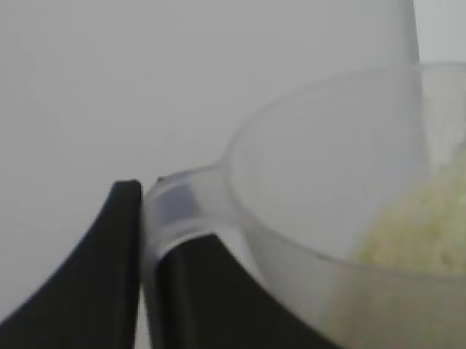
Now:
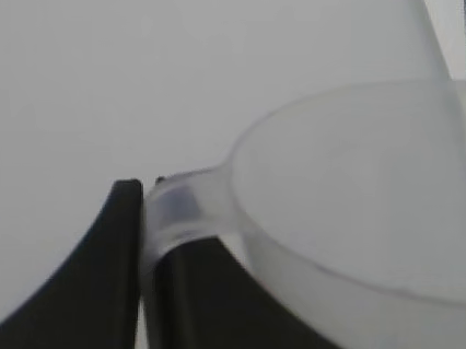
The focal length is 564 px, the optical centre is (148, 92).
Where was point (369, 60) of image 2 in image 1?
[354, 35]
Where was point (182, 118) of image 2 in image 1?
[161, 55]
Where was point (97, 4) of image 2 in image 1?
out of view
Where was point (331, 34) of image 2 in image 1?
[325, 1]
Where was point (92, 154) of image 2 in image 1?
[64, 73]
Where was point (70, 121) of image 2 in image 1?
[48, 35]
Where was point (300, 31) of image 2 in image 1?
out of view
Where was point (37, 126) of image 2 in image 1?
[13, 33]
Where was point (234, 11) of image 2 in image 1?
out of view
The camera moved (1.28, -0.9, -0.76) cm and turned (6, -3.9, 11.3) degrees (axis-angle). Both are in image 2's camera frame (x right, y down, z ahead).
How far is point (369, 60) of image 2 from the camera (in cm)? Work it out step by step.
Match in image 1: (354, 35)
Lens distortion: small
Without the rotation = (354, 35) rotated by (-6, 3.9, -11.3) degrees = (387, 49)
Shift in x = 387 - 369 = 18 px
Pixels from centre = 387 - 148 = 239 px
Depth = (focal length * move right - pixels from centre * move ahead) / shift = (564 * 1.28 - 239 * (-0.76)) / 18 = (721.92 - (-181.64)) / 18 = 903.56 / 18 = 50.2 cm
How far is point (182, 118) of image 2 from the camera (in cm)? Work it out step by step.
Match in image 1: (161, 55)
Lens distortion: small
Without the rotation = (161, 55) rotated by (-6, 3.9, -11.3) degrees = (198, 108)
Shift in x = 198 - 182 = 16 px
Pixels from centre = 198 - 148 = 50 px
Depth = (focal length * move right - pixels from centre * move ahead) / shift = (564 * 1.28 - 50 * (-0.76)) / 16 = (721.92 - (-38)) / 16 = 759.92 / 16 = 47.5 cm
